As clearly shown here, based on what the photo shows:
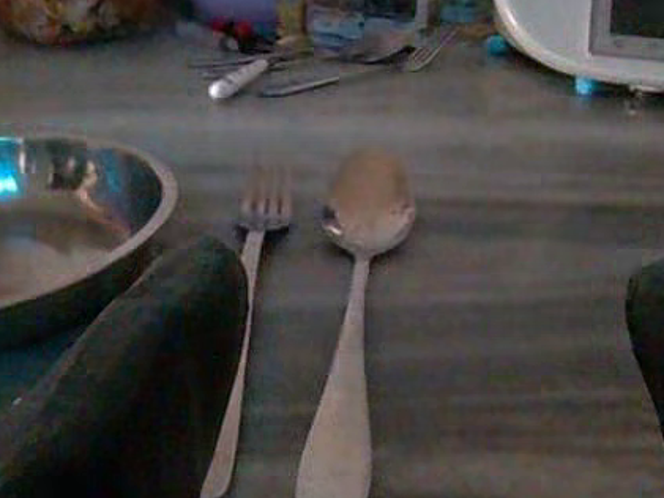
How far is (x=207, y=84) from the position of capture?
1.639ft

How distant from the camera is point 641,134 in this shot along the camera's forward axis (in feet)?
1.418

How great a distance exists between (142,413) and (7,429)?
1.2cm

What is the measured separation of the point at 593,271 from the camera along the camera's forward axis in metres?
0.269

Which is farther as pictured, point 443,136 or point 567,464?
point 443,136

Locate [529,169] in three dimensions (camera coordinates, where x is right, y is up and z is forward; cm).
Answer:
(11.6, 4.7, 36.6)

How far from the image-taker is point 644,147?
410 millimetres

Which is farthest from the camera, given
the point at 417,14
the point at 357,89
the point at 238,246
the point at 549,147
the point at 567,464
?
the point at 417,14

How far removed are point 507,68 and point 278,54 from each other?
206 millimetres

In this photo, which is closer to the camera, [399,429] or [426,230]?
[399,429]

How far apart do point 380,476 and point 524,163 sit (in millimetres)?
250

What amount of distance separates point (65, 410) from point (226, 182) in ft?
0.881

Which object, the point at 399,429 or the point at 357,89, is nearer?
the point at 399,429

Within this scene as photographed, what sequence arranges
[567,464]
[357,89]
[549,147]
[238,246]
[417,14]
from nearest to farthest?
[567,464]
[238,246]
[549,147]
[357,89]
[417,14]

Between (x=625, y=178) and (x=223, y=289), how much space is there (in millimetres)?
329

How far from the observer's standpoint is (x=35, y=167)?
28.1 cm

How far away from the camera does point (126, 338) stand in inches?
2.84

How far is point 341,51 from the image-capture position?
0.583 meters

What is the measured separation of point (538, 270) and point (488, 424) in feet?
0.324

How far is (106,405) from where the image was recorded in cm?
6.4

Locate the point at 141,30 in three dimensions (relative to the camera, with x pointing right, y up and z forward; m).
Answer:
(-0.177, 0.204, 0.611)

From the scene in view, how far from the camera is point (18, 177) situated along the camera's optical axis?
28.0 centimetres

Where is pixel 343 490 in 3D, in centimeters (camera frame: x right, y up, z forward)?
(0.3, -6.3, 16.7)
